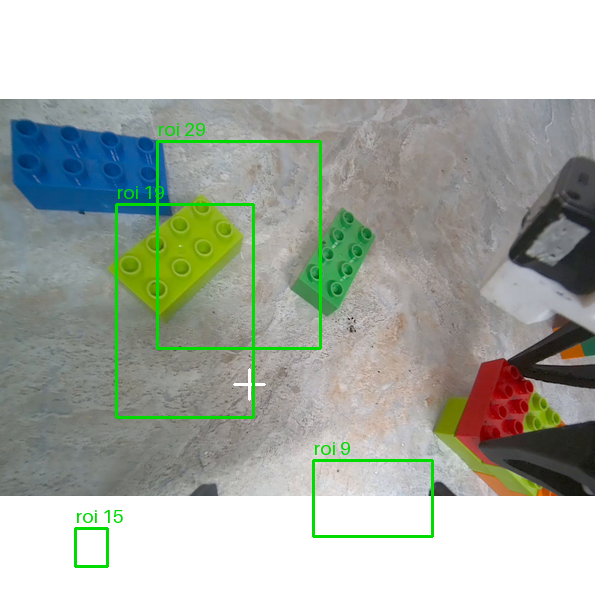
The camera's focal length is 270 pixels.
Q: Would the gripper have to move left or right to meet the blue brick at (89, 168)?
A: My answer: left.
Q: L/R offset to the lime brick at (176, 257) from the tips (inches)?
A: Best guess: 3.0 in to the left.
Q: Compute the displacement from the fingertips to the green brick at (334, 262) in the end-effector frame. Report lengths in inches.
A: 0.3 in to the right, 1.9 in up and 4.6 in forward, gripper frame.
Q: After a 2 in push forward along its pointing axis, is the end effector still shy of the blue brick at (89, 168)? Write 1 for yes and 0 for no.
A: 1
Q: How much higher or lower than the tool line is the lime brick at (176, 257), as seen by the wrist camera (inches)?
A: 2.3 in up in the wrist view.
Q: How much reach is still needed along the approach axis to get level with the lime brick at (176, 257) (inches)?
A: About 3.2 in.
